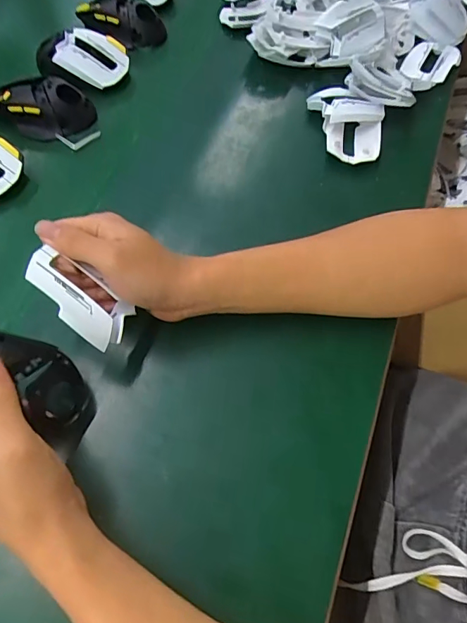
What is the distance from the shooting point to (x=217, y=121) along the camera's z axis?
477mm

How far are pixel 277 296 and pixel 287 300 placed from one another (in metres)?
0.011

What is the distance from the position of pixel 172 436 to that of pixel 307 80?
435 mm

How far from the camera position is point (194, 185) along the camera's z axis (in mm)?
480

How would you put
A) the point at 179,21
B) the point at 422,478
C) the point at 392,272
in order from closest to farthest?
1. the point at 392,272
2. the point at 422,478
3. the point at 179,21

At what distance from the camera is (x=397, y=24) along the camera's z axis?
0.526 m

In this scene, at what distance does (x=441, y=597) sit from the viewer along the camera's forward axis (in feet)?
1.268

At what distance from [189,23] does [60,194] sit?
11.86 inches

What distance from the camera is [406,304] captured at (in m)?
0.358

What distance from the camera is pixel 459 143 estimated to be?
651 millimetres

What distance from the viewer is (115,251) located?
0.303 m

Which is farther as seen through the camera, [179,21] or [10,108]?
[179,21]

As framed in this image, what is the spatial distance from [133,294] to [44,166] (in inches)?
9.41

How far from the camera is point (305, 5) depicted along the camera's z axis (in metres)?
0.552

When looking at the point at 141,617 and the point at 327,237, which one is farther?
the point at 327,237

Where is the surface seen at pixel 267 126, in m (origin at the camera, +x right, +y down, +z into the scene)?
(0.037, -0.200, 0.477)

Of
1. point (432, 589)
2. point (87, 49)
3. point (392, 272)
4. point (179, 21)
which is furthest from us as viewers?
point (179, 21)

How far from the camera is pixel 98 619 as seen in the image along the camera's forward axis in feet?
0.772

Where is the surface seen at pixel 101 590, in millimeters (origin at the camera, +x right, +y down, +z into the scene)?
(-73, 153, 242)

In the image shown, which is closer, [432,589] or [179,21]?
[432,589]

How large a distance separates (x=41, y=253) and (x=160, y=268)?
0.278 ft

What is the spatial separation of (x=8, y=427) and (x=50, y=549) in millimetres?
72

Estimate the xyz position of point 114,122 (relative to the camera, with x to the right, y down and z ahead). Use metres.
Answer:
(-0.129, -0.205, 0.477)
